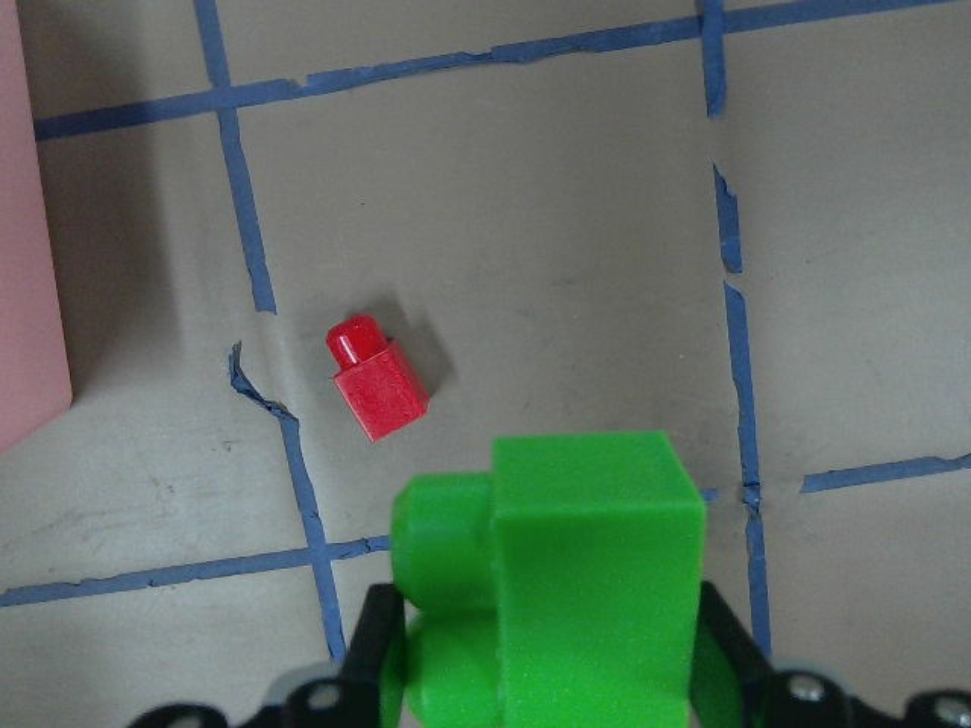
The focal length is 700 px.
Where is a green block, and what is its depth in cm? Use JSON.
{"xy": [548, 567], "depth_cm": 13.0}
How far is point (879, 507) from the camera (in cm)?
38.7
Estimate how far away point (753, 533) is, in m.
0.39
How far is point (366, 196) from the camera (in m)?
0.35
